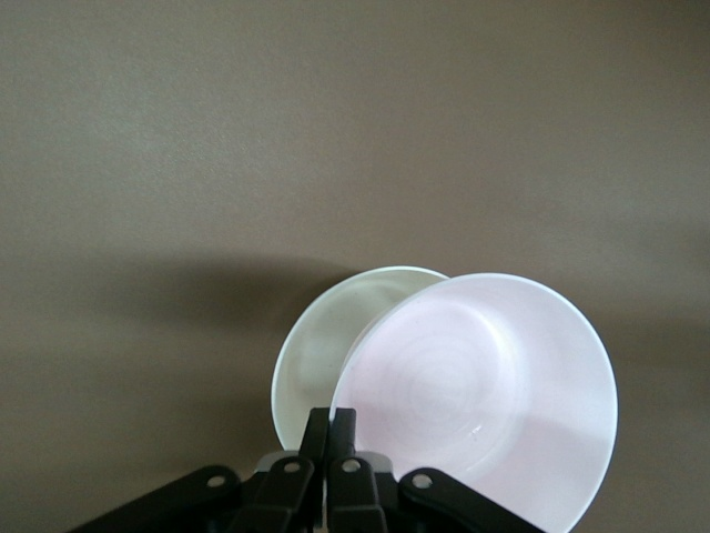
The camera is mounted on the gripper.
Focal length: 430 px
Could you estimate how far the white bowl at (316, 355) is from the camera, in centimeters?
Approx. 23.6 cm

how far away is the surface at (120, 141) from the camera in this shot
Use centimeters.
Approx. 19.7 cm

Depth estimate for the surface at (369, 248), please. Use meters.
Approx. 0.238 m

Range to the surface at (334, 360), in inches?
Approx. 9.4 in

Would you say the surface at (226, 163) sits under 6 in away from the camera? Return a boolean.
False

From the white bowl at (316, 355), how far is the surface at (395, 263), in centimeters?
Approx. 6.7 cm

